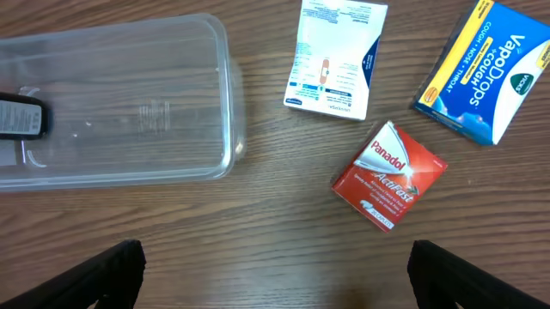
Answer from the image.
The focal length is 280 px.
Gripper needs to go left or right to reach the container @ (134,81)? left
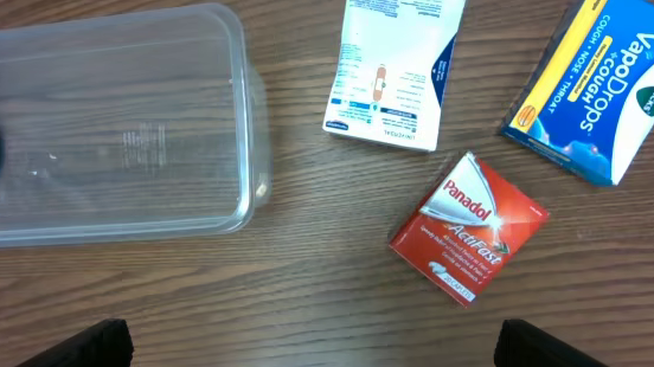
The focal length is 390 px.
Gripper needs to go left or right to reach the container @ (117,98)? left
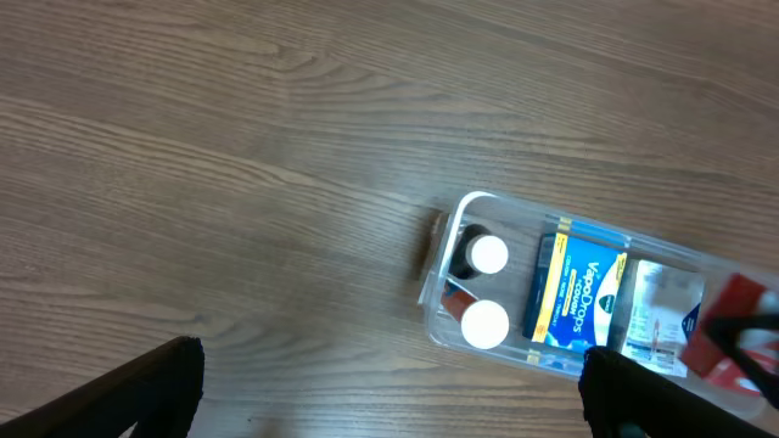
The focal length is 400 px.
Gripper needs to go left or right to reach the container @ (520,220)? right
